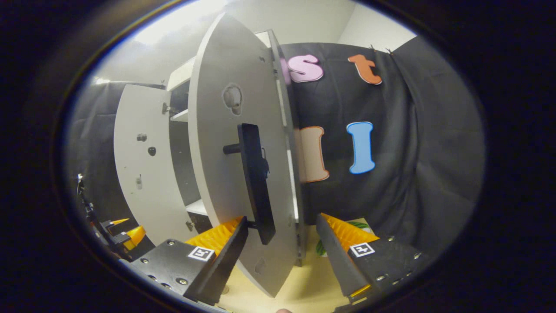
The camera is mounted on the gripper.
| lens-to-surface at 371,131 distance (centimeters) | 54.9 |
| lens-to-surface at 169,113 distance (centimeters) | 44.3 |
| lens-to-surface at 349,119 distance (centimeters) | 57.3 |
